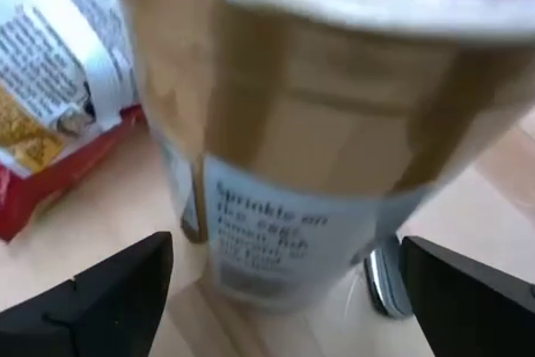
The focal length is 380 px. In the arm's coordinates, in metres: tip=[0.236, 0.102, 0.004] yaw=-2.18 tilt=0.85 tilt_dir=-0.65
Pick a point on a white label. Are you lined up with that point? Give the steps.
White label: pixel (288, 235)
Spot straight below the gripper: (281, 272)
Error right in the picture ≈ -0.006 m
Error up in the picture ≈ -0.012 m (measured in the arm's xy plane; from this camera angle, the point appears above the landing spot)
Picture right, in the arm's axes = (cos(yaw), sin(yaw)) = (cos(-2.18), sin(-2.18)) = (-0.572, -0.820)
Picture up, in the arm's axes = (-sin(yaw), cos(yaw)) = (0.820, -0.572)
Move = error right × picture right + error up × picture up = -0.006 × (-0.572, -0.820) + (-0.012) × (0.820, -0.572) = (-0.006, 0.012) m
Target = tip + move = (0.236, 0.102) + (-0.006, 0.012) = (0.230, 0.114) m
Distance to move = √((-0.006)² + 0.012²) = 0.013 m
Lined up (within 0.02 m)? 0.013 < 0.02, so yes
